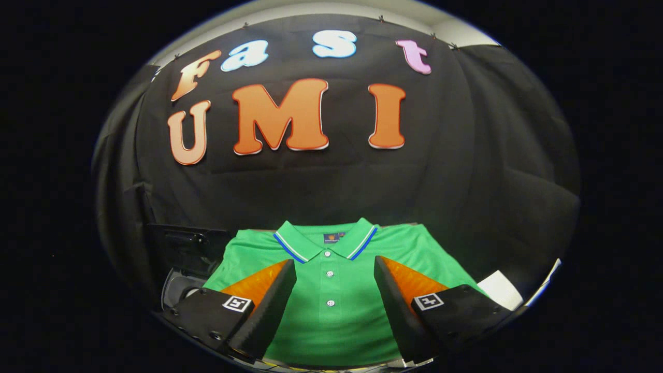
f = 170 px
Note to self: check how much farther the black cloth wall @ (466,171) is from the camera than the spot at (320,65). Roughly is fine.
approx. 249 mm

what's the real distance the black cloth wall @ (466,171) to the green polo shirt @ (336,280)
Roughly is fine.
approx. 946 mm

The green polo shirt @ (336,280) is how far from the camera? Roughly is fine.
approx. 180 mm

Distance between the spot at (409,150) and the spot at (314,220) please
Roughly is fine.
approx. 559 mm

Say how far the spot at (438,162) is from the spot at (337,196). Roughly is fine.
approx. 525 mm

what is distance between the spot at (309,147) and the spot at (242,285)
Roughly is fine.
approx. 592 mm

The spot at (242,285) is how far from the camera? Roughly is fine.
approx. 84 mm

I want to know how far the spot at (409,150) is from the camera. Roughly is fine.
approx. 659 mm

